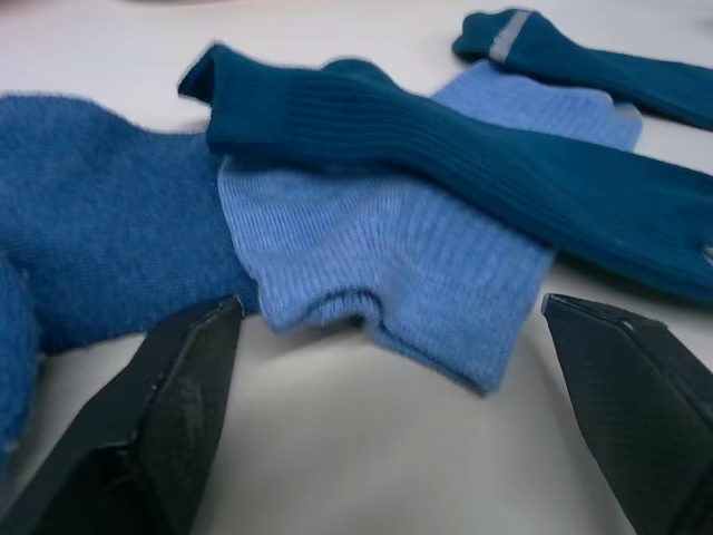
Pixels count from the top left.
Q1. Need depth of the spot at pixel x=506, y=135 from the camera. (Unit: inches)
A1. 6.4 in

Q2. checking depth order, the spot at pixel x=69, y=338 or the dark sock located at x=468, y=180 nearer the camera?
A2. The spot at pixel x=69, y=338

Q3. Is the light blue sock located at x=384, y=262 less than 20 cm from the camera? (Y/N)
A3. Y

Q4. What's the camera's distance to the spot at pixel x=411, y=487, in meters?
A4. 0.084 m

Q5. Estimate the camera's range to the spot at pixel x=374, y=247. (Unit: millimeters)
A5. 108 mm

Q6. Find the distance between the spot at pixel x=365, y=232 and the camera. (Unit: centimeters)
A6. 11.2 cm

